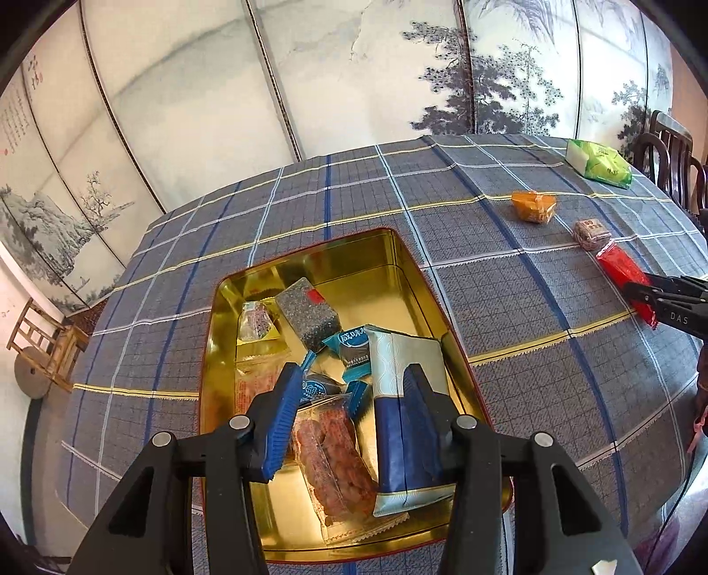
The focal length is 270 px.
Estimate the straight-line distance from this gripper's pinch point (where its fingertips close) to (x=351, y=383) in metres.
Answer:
0.050

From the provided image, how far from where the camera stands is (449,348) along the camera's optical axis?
0.551ft

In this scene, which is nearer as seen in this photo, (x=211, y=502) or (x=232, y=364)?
(x=211, y=502)

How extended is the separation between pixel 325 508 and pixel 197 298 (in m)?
0.280

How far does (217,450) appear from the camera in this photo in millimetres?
62

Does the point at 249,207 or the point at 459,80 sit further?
the point at 459,80

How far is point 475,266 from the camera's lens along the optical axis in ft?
0.807

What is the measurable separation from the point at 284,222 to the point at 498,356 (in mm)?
314

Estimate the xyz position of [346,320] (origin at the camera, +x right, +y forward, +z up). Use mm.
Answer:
(-5, 238, -17)

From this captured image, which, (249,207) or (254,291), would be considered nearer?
(254,291)

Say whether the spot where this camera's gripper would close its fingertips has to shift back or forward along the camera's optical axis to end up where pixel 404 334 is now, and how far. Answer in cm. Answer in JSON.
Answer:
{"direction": "forward", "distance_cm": 5.4}

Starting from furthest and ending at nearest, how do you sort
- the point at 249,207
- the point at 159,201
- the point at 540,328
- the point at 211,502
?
the point at 159,201 > the point at 249,207 > the point at 540,328 > the point at 211,502

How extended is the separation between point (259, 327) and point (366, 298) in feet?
0.325

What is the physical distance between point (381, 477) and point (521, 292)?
0.196 m

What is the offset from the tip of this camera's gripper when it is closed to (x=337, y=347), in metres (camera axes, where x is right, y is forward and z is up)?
(-0.011, 0.073, 0.000)

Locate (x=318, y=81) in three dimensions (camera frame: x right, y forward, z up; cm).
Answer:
(-8.0, 48.7, 52.0)

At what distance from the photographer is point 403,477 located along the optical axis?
0.123 m

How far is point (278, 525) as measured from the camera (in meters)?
0.136

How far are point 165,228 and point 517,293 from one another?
656 mm

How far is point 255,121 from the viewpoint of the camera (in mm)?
547

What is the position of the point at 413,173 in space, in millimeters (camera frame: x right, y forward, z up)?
(96, 389, 202)

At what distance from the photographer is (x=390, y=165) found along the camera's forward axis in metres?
0.423

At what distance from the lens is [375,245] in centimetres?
24.3

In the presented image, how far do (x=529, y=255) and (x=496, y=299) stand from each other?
76 millimetres

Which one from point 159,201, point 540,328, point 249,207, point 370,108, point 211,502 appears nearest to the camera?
point 211,502

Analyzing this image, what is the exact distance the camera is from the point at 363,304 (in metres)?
0.245

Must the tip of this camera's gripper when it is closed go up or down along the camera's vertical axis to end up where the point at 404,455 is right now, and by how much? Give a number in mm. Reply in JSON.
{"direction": "down", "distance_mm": 50}
